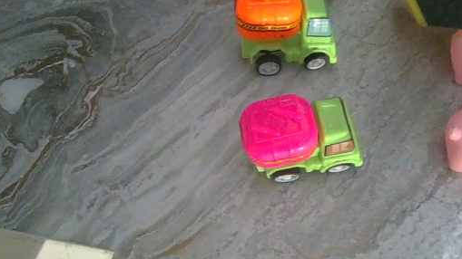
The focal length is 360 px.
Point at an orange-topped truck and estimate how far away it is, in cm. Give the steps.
Location: (283, 23)
Edges: (237, 30), (329, 19)
Size in the image = √((329 - 237)² + (30 - 19)²) = 93 px
Real size ≈ 4.1 cm
Distance = focal length · real size / size in the image = 360 · 4.1 / 93 = 15.9 cm
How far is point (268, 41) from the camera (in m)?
0.16
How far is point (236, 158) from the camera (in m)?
0.16
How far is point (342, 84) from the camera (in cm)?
17.8
